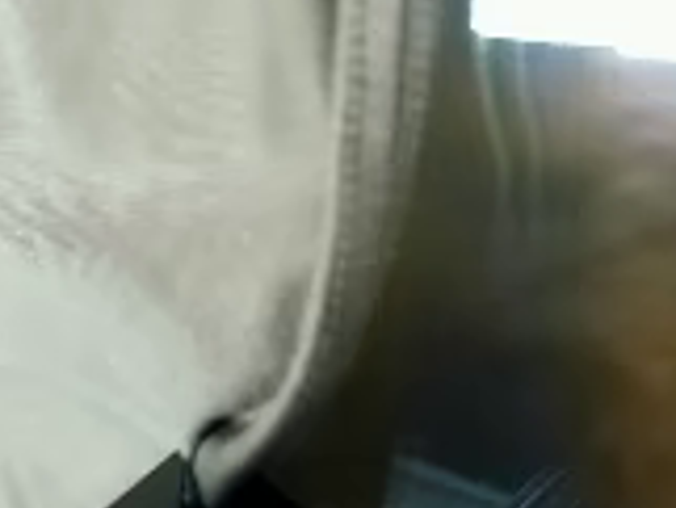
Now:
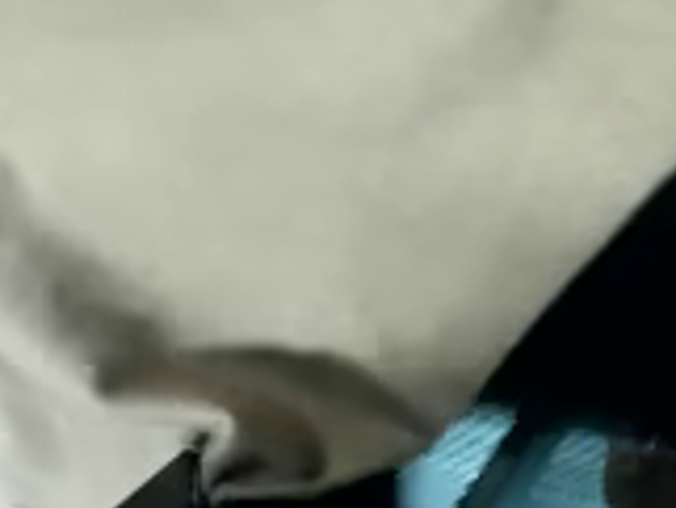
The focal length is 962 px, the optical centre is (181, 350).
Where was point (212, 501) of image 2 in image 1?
on the gripper
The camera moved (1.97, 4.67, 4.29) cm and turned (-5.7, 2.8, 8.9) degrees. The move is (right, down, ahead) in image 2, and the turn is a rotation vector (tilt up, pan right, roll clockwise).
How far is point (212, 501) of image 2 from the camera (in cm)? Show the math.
In image 1: it moves with the camera, so can't triangulate
Estimated depth ≈ 14.1 cm
